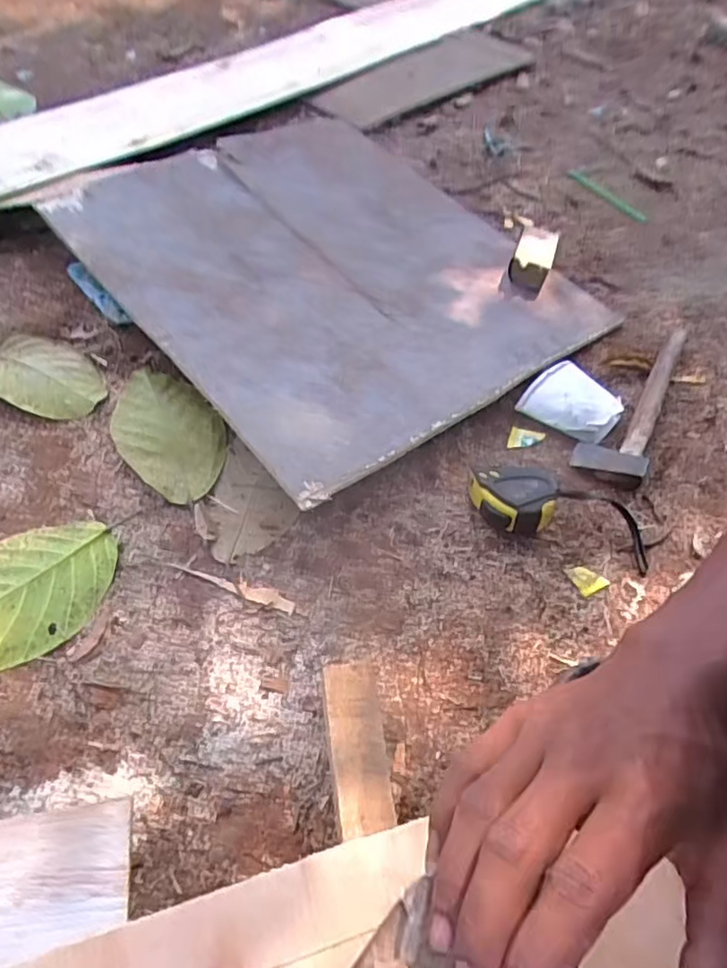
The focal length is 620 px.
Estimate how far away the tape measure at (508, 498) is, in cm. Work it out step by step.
Edges: (469, 497), (558, 497)
True size ≈ 8.7 cm
Size in the image = 558 - 469 = 89 px
Distance from the camera = focal length × true size / size in the image = 620 × 8.7 / 89 = 60.6 cm
